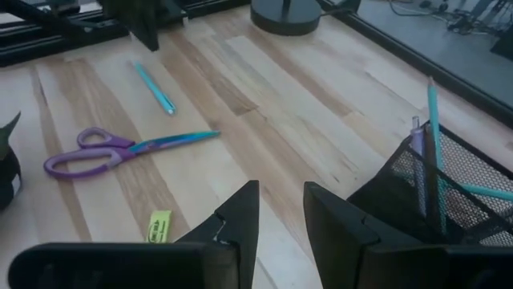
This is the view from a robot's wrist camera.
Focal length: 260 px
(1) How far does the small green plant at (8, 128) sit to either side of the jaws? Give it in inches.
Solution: For the small green plant at (8, 128): 10 in left.
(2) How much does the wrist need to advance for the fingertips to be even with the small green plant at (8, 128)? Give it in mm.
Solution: 143 mm from the fingertips.
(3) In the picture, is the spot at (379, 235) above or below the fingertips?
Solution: The spot at (379, 235) appears below the fingertips in the picture.
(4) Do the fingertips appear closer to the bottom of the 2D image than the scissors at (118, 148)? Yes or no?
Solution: Yes.
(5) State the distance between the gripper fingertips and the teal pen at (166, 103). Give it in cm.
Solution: 32 cm away.
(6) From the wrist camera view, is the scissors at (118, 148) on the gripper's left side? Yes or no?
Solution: yes
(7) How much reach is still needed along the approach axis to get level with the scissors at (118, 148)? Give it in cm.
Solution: Roughly 21 cm.
